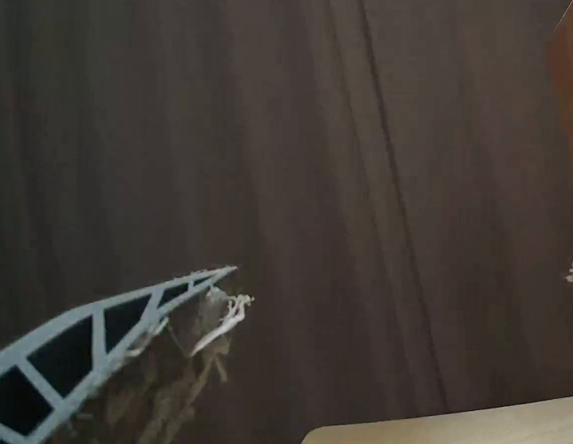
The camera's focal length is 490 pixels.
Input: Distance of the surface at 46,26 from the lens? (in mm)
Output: approx. 1365 mm
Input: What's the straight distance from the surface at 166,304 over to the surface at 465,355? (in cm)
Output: approx. 108.6 cm
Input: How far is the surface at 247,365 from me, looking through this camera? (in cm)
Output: approx. 125.6 cm
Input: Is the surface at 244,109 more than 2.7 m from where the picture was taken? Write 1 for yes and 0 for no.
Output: 0
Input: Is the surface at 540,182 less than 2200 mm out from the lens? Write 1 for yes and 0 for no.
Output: 1
